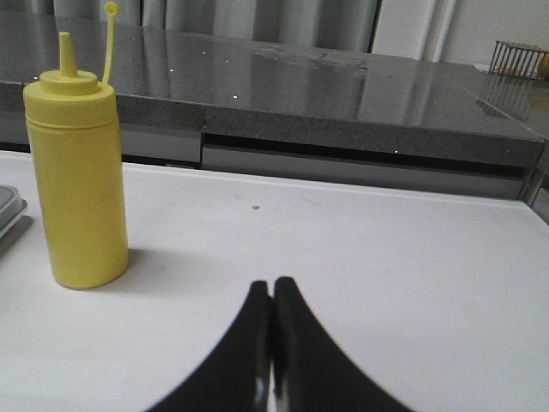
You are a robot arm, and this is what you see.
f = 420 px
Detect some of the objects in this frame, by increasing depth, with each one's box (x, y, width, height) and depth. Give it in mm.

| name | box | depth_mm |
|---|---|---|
| yellow squeeze bottle | [23, 2, 105, 286] | 289 |
| metal wire rack | [489, 40, 60, 39] | 985 |

